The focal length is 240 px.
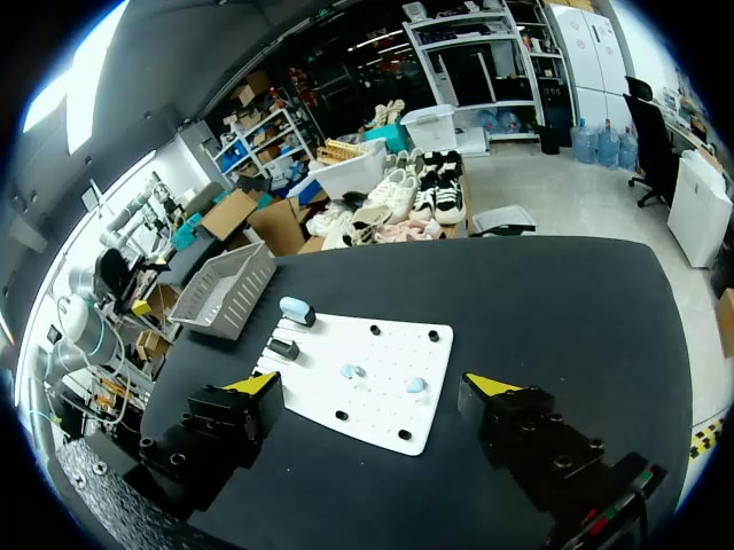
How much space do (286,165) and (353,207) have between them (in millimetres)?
3068

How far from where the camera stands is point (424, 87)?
2400 millimetres

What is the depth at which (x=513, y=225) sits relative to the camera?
123.5 centimetres

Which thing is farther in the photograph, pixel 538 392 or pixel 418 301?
pixel 418 301

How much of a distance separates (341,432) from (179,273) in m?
1.58

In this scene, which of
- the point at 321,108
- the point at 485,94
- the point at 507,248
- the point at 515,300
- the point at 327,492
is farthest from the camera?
the point at 321,108

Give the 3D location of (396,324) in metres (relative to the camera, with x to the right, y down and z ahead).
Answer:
(0.032, 0.049, 0.317)

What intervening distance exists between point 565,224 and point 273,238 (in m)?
2.09

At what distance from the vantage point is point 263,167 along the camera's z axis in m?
3.50

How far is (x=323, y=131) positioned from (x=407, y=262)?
3.77 metres

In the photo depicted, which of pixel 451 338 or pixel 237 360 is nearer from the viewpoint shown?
pixel 451 338

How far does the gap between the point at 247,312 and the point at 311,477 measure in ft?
1.24

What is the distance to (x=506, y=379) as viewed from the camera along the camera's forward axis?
218 mm

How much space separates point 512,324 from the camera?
0.840ft

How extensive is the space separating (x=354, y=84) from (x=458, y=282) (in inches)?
145.82

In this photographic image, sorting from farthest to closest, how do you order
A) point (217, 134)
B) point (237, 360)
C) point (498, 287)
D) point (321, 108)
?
point (217, 134) → point (321, 108) → point (237, 360) → point (498, 287)

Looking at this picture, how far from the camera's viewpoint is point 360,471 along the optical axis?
0.693 feet

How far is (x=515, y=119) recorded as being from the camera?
6.290 ft

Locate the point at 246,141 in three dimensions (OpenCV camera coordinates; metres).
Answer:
(-2.137, -2.482, 3.145)

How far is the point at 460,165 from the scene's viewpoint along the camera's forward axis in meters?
1.00

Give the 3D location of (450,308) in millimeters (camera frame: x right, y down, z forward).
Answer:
(104, 28, 309)

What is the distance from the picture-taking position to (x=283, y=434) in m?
0.27
